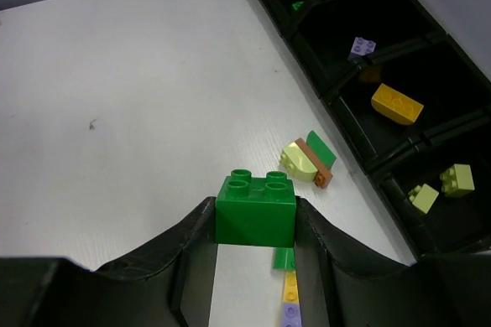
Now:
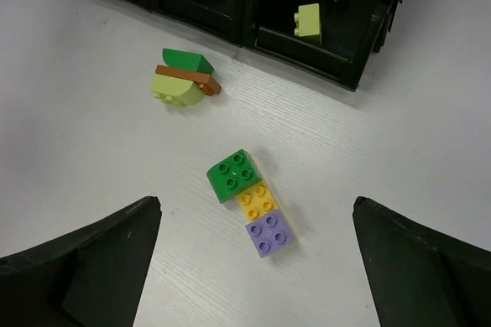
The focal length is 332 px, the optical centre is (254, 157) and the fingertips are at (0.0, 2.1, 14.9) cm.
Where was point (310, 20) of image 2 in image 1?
[426, 199]
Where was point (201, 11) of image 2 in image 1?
[358, 131]
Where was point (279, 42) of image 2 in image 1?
[398, 197]
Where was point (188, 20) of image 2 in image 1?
[343, 126]
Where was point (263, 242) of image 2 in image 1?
[290, 325]
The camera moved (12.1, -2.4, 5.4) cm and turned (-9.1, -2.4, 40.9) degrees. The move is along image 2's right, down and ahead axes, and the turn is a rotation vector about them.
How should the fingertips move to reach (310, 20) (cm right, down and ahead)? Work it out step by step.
Match in image 1: (426, 199)
Lens distortion: small
Without the rotation = (426, 199) rotated by (9.1, 2.4, -40.9) degrees = (413, 18)
Disparity in x = 413 - 310 = 103 px
Pixels from centre = 413 - 254 = 159 px
Depth = (focal length * move right - pixels from centre * move ahead) / disparity = (332 * 12.1 - 159 * 5.4) / 103 = (4017.2 - 858.6) / 103 = 3158.6 / 103 = 30.7 cm
Right of the camera = (x - centre x) * depth / focal length = (310 - 254) * 30.7 / 332 = 5.2 cm
Down from the camera = (y - centre y) * depth / focal length = (20 - 157) * 30.7 / 332 = -12.7 cm
Offset = (right, down, depth) - fingertips = (5.2, -12.7, 30.7) - (0.0, 2.1, 14.9) = (5.2, -14.8, 15.8) cm
Between the fingers? no
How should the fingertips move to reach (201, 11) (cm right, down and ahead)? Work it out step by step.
Match in image 1: (358, 131)
Lens distortion: small
Without the rotation = (358, 131) rotated by (9.1, 2.4, -40.9) degrees = (313, 10)
Disparity in x = 313 - 201 = 112 px
Pixels from centre = 313 - 254 = 59 px
Depth = (focal length * move right - pixels from centre * move ahead) / disparity = (332 * 12.1 - 59 * 5.4) / 112 = (4017.2 - 318.6) / 112 = 3698.6 / 112 = 33.0 cm
Right of the camera: about -5.3 cm
Down from the camera: about -14.7 cm
Offset = (right, down, depth) - fingertips = (-5.3, -14.7, 33.0) - (0.0, 2.1, 14.9) = (-5.3, -16.8, 18.1) cm
Between the fingers? no
